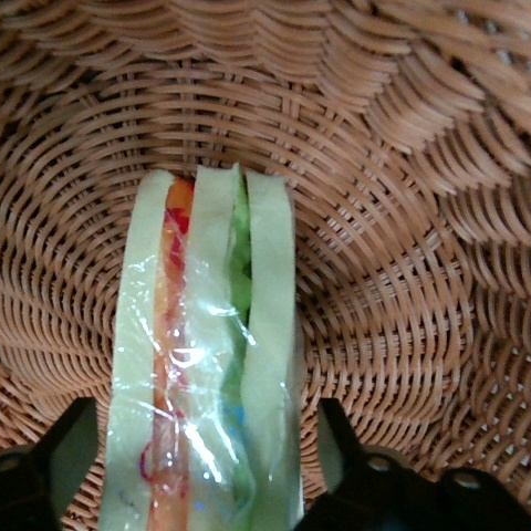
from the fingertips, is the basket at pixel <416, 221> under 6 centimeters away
No.

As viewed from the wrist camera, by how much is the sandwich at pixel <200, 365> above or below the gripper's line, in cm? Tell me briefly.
Should be 3.6 centimeters up.

